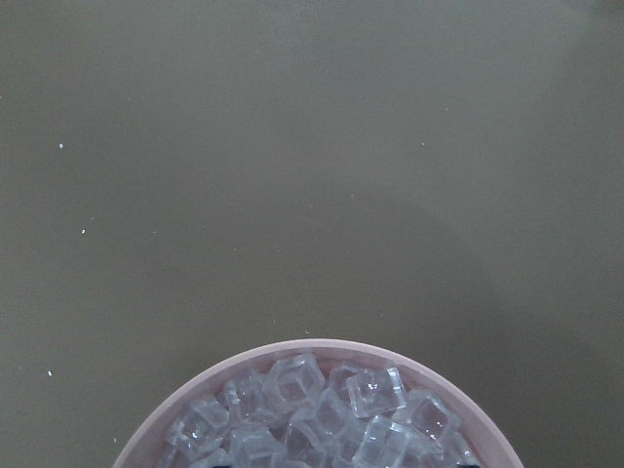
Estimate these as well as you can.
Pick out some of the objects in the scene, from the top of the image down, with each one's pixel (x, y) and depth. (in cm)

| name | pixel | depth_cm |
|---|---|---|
| clear plastic cube | [338, 374] | 22.5 |
| clear plastic cube | [291, 384] | 22.0 |
| clear plastic cube | [380, 391] | 21.3 |
| clear plastic cube | [248, 404] | 22.3 |
| clear plastic cube | [423, 412] | 21.6 |
| clear plastic cube | [323, 424] | 22.3 |
| clear plastic cube | [203, 425] | 21.8 |
| clear plastic cube | [349, 442] | 22.5 |
| clear plastic cube | [385, 443] | 22.2 |
| clear plastic cube | [298, 446] | 23.0 |
| pink bowl | [144, 448] | 20.1 |
| clear plastic cube | [250, 448] | 22.3 |

